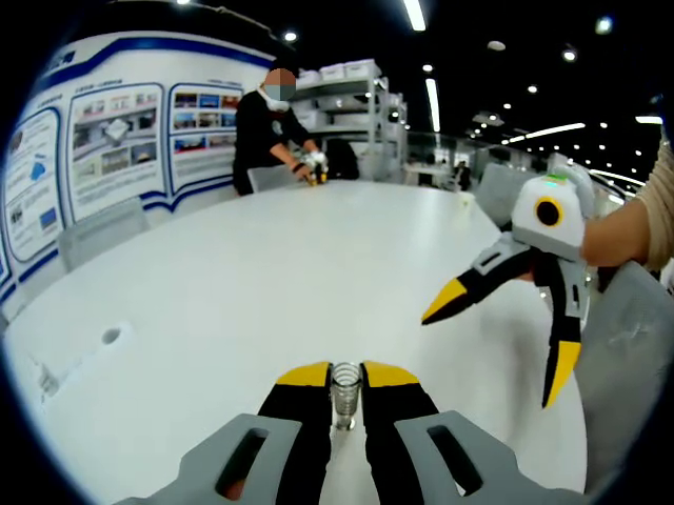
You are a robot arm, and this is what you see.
Prompt: Depth ordering question: point 492,323 in front of the spring @ 345,387 relative to the camera? Return a boolean.
Response: false

Prompt: Depth ordering question: point 463,350 in front of point 317,368 relative to the camera? Return a boolean.
Response: false

Prompt: Depth ordering question: point 497,371 in front of point 190,291 relative to the camera? Return a boolean.
Response: true

Prompt: Depth ordering question: point 382,225 in front of point 243,261 relative to the camera? Return a boolean.
Response: false

Prompt: What is the direct line distance between point 497,371 and the spring @ 345,387 (inches)? No need to be exact. Digits only.
Response: 7

Prompt: Work out how far point 317,368 is from point 243,261. [inches] No need to be exact. Digits only.
Response: 14

